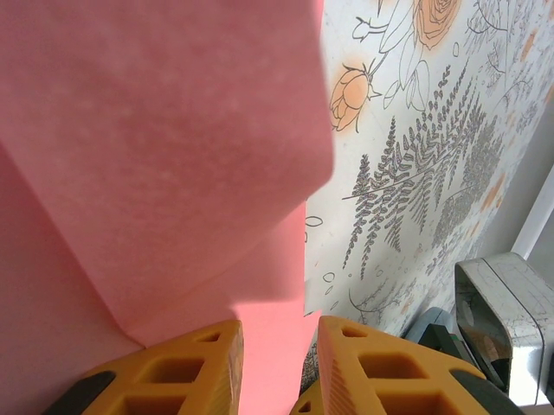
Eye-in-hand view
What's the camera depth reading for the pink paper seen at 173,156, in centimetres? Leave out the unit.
5.9
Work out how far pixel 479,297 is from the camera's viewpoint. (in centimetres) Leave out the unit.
12.0
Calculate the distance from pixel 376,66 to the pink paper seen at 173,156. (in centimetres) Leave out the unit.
7.0
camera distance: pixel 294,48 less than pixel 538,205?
Yes.
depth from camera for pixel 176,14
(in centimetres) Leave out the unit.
5.0
